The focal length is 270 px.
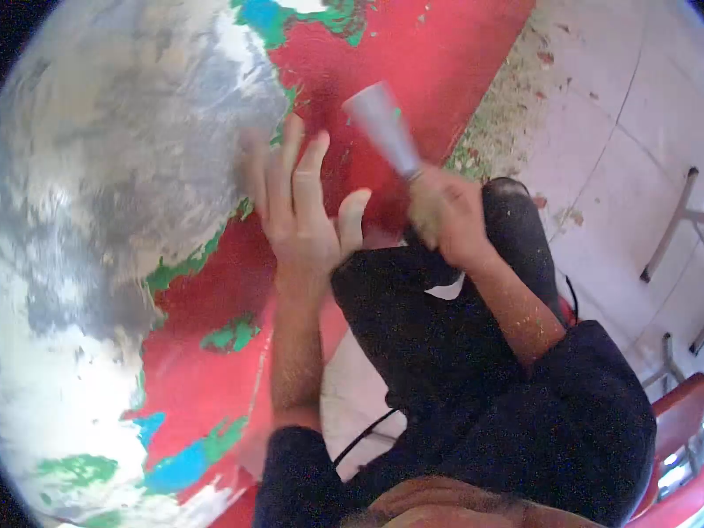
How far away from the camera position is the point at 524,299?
0.287 metres

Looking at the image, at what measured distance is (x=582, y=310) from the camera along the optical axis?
71.7 cm

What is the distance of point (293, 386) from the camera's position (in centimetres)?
31.9

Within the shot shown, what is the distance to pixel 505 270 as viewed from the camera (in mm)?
282

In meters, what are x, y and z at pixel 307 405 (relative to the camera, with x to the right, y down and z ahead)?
(-0.062, 0.186, 0.322)

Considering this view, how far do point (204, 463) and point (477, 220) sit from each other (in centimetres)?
94.9

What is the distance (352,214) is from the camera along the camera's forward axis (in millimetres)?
214

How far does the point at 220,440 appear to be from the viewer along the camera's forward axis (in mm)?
621

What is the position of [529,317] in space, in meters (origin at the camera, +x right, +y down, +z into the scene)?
(0.227, 0.068, 0.289)

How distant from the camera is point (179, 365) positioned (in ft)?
1.095

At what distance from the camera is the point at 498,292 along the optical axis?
29.6 centimetres

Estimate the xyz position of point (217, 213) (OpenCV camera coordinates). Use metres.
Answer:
(-0.138, -0.052, 0.248)

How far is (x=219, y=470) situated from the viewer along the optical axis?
93.2 cm
